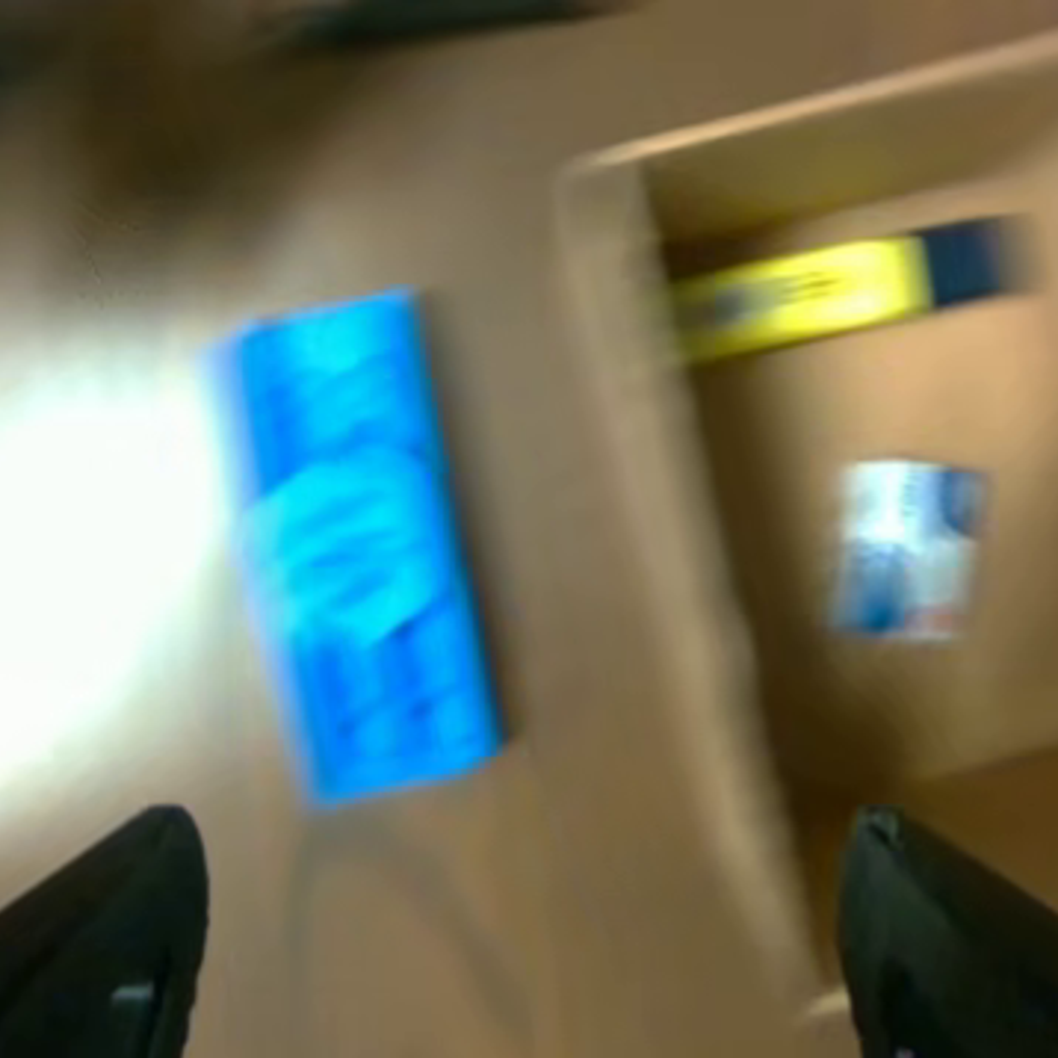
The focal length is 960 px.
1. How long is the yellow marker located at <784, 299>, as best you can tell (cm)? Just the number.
7.3
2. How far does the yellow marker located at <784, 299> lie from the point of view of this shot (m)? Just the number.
0.285
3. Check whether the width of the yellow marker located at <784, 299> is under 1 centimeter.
No
